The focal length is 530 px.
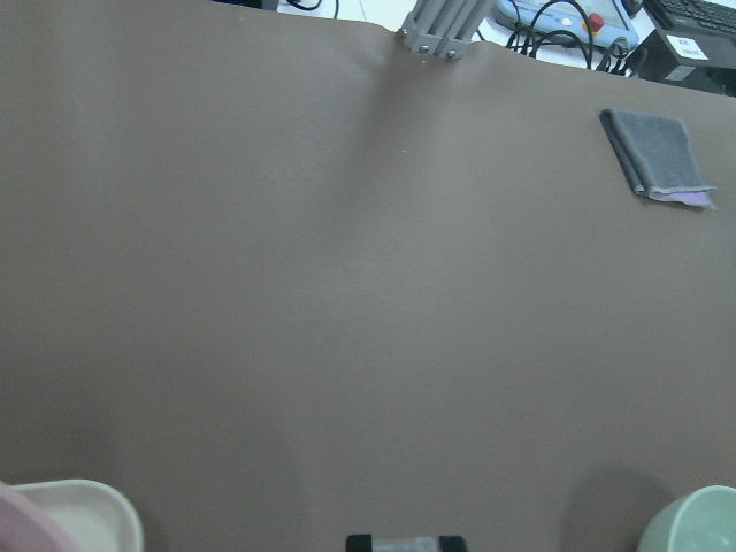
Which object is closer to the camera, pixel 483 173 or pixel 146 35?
pixel 146 35

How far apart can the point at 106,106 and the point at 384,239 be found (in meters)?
0.222

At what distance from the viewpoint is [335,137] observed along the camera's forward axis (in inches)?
17.68

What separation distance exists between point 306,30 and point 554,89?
29.7 cm

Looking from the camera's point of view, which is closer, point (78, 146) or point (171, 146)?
point (78, 146)

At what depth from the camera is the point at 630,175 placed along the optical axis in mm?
584

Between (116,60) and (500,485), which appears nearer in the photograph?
(500,485)

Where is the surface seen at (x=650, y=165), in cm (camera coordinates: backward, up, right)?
(-59.6, 12.8, 31.4)

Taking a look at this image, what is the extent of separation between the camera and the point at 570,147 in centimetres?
57.3

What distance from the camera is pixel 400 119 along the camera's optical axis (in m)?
0.491

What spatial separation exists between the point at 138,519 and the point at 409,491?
0.156 m

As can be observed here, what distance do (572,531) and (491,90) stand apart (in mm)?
424

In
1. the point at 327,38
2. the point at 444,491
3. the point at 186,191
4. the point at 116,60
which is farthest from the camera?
the point at 327,38

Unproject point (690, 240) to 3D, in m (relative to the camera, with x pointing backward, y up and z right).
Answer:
(-0.579, 0.042, 0.349)

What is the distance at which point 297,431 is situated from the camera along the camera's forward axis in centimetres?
32.4

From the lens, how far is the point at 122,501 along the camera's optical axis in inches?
10.46

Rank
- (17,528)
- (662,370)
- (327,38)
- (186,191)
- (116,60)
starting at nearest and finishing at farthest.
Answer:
(17,528), (186,191), (116,60), (662,370), (327,38)

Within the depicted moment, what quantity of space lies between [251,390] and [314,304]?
0.246ft

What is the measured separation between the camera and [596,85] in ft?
2.144

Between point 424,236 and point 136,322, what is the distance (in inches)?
8.93

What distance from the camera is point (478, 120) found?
21.02 inches

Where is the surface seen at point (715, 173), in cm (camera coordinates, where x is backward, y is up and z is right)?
(-67.0, 13.3, 43.6)

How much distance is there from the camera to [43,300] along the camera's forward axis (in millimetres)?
303
